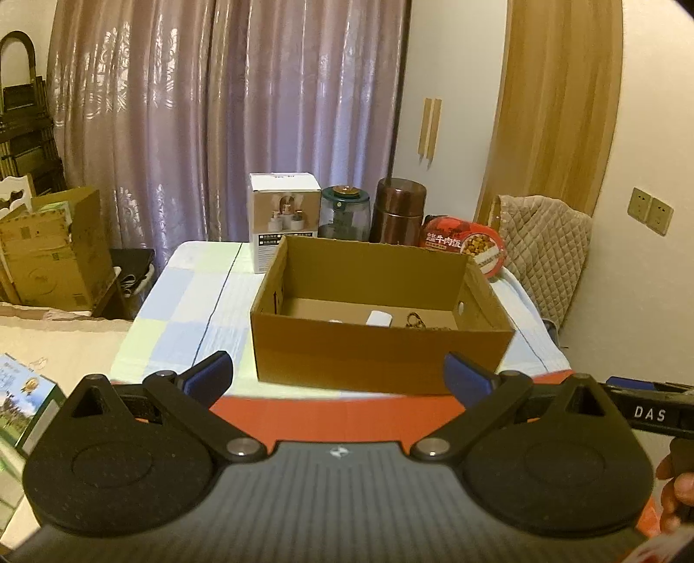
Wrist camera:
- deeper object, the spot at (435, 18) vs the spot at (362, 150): The spot at (362, 150).
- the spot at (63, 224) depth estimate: 0.752 metres.
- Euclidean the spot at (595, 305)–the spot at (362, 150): 1.227 metres.
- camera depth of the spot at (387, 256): 0.550 metres.
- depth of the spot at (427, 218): 0.726 metres.
